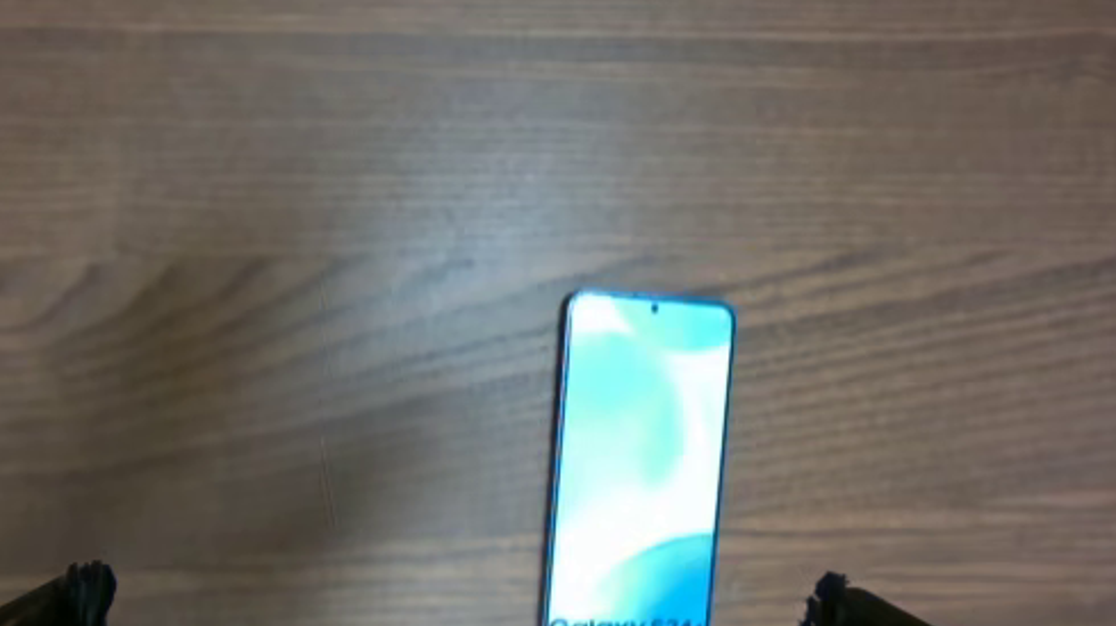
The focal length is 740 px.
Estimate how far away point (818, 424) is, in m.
0.337
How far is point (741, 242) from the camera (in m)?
0.327
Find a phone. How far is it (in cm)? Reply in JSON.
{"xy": [643, 342], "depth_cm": 31.3}
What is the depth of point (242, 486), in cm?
30.0
